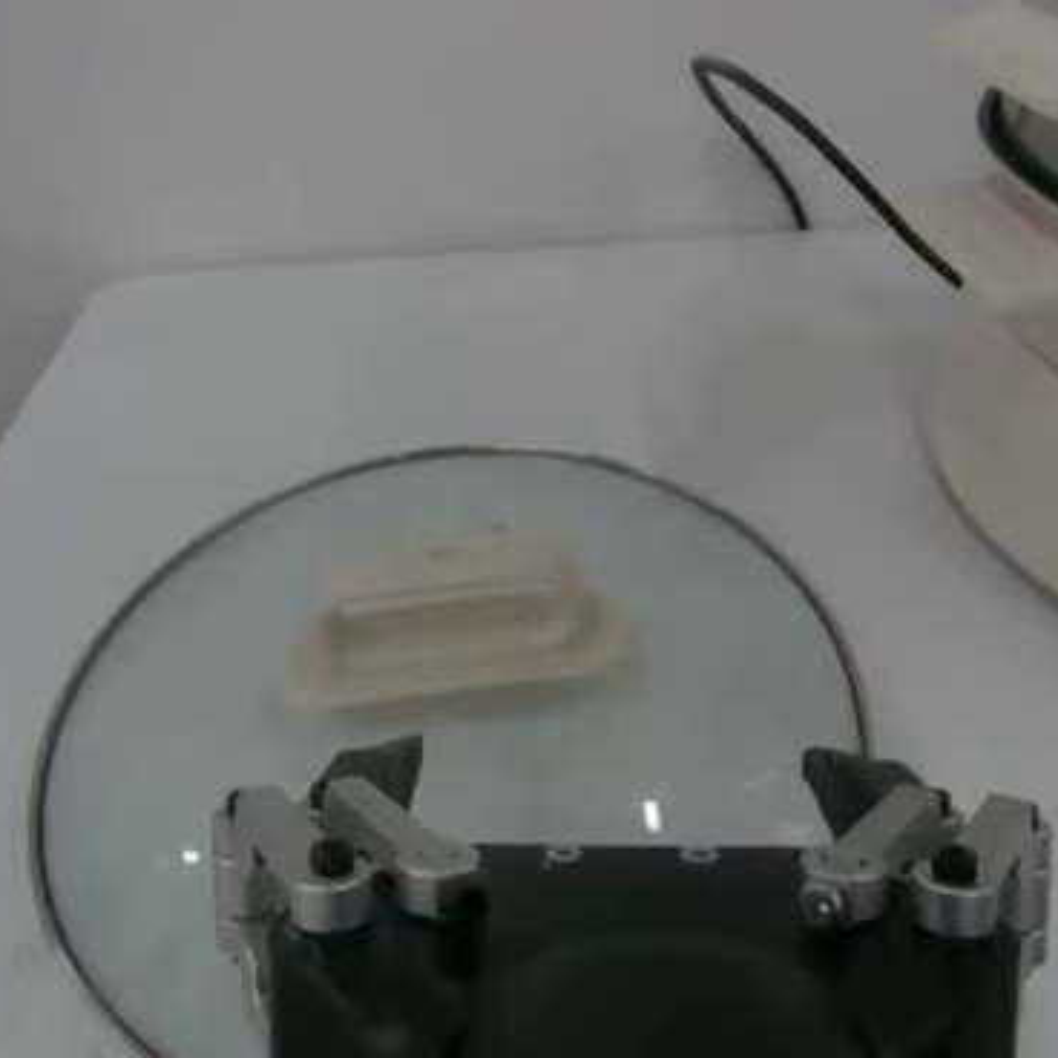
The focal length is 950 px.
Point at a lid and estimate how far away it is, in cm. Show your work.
Pixel: (639, 754)
Opposite edges: (34, 861), (795, 575)
Apparent span = √((795 − 34)² + (861 − 575)²) = 813 px
True span ≈ 29.1 cm
Depth = focal length × true span / apparent span = 950 × 29.1 / 813 = 34.0 cm
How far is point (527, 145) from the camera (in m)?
0.578
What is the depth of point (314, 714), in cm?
33.4
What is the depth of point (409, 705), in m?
0.336
